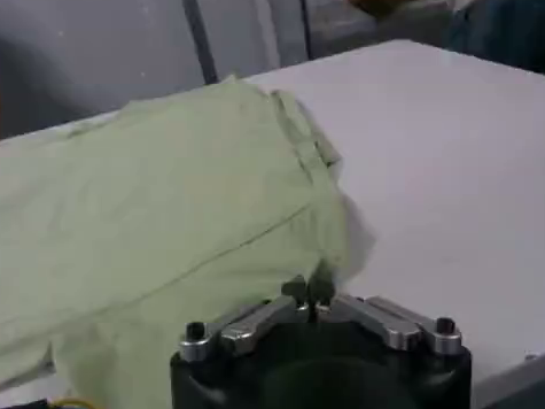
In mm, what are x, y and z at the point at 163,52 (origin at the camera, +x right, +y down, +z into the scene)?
(-468, -656, 1683)

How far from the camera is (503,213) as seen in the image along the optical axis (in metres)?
0.26

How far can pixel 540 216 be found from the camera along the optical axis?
0.24 m

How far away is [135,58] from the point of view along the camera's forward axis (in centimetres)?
167.1

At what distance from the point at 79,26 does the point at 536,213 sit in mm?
1764

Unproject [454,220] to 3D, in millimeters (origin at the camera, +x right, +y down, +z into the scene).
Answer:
(129, 11, 259)

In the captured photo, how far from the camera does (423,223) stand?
0.858ft

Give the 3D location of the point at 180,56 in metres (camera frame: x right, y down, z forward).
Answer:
(-0.400, -0.646, 1.707)

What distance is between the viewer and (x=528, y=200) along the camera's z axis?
26.0 cm

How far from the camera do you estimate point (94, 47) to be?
1.61 m

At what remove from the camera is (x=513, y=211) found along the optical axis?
0.834 feet

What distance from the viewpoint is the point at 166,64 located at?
171.3 centimetres

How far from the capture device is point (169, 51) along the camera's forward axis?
1686 mm
